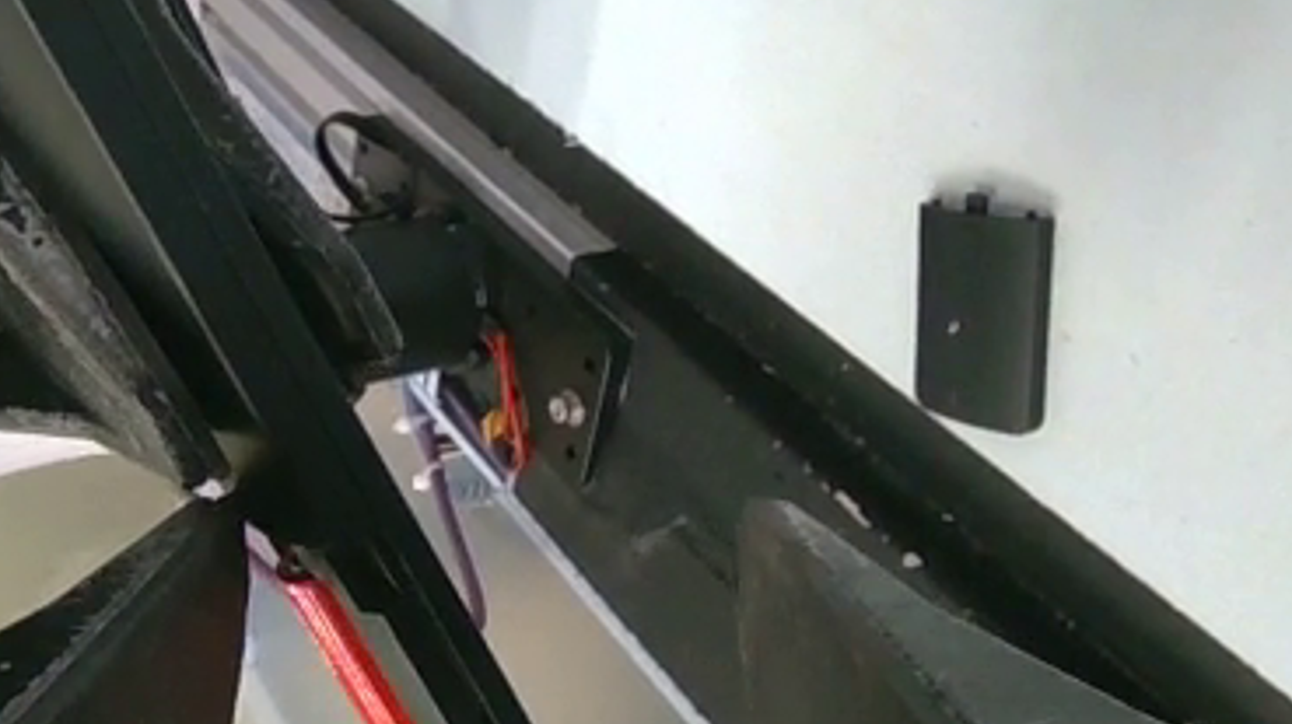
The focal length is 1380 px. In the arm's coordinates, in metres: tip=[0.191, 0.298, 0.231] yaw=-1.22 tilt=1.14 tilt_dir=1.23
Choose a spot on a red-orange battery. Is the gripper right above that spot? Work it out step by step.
Red-orange battery: at (372, 711)
Going straight down, the gripper lands at: (490, 519)
Gap right in the image ~ -0.008 m
Gap up in the image ~ -0.024 m
Image right, in the arm's axes = (cos(yaw), sin(yaw)) = (cos(-1.22), sin(-1.22)) = (0.344, -0.939)
Image up, in the arm's axes = (-sin(yaw), cos(yaw)) = (0.939, 0.344)
Move = gap right * image right + gap up * image up = -0.008 * (0.344, -0.939) + (-0.024) * (0.939, 0.344) = (-0.025, -0.001) m
Goal = tip + move = (0.191, 0.298) + (-0.025, -0.001) = (0.166, 0.297) m
Distance to move = sqrt((-0.025)**2 + (-0.001)**2) = 0.025 m
Lined up (within 0.02 m)? 0.025 >= 0.02, so no
